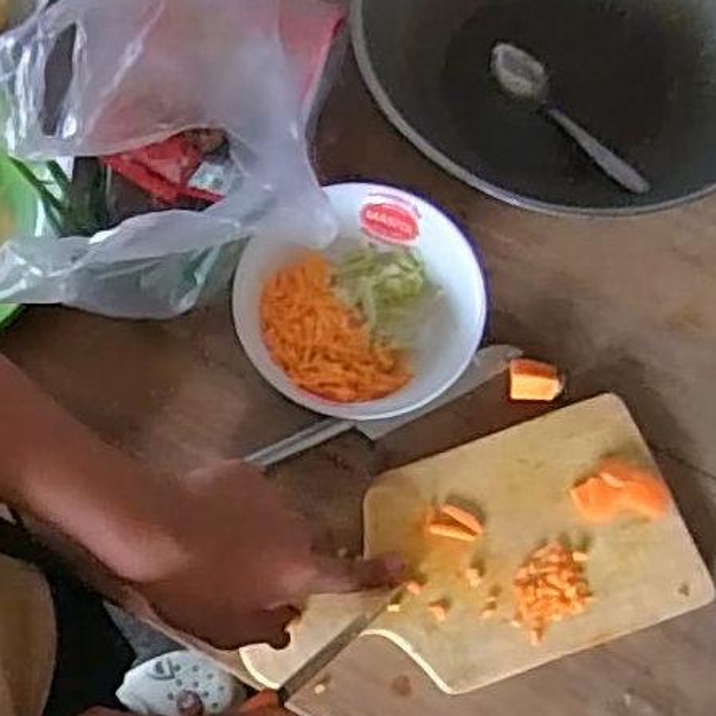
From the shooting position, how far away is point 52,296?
1.652 ft

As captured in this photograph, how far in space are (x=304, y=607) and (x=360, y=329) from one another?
18.2 centimetres

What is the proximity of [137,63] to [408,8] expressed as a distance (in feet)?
0.97

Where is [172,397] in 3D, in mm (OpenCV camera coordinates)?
(-127, 27, 640)

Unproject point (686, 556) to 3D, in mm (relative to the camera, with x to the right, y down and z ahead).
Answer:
(201, 122, 605)

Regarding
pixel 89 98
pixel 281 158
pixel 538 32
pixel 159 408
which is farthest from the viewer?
pixel 538 32

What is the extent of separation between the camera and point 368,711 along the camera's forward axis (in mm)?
580

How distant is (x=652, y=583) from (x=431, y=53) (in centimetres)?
41.2

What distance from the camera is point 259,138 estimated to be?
0.55 metres

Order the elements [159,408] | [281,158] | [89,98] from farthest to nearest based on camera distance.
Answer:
[159,408]
[281,158]
[89,98]

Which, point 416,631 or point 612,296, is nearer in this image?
point 416,631

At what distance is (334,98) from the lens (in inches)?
26.98

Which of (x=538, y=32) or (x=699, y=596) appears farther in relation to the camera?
(x=538, y=32)

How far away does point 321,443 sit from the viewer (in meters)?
0.63

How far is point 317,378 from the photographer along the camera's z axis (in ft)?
1.96

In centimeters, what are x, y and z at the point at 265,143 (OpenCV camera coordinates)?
(-5.5, -12.6, 55.7)

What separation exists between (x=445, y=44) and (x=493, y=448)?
0.32 metres

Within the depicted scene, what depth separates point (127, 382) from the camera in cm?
63.7

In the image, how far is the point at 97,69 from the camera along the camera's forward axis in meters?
0.50

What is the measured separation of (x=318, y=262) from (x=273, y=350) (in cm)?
8.7

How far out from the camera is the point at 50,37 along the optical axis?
50.1 cm

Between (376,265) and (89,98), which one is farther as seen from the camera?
(376,265)

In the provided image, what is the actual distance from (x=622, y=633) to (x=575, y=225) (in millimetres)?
282
